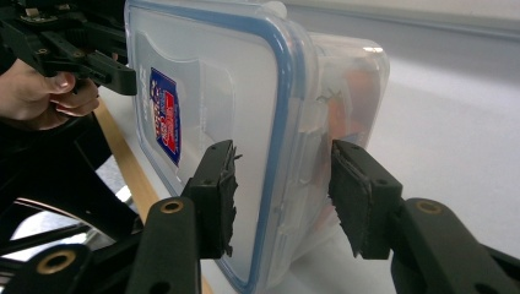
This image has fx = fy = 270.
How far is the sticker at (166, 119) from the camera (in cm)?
21.4
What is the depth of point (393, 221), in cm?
7.0
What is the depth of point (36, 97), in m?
0.259
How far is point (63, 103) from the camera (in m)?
0.280
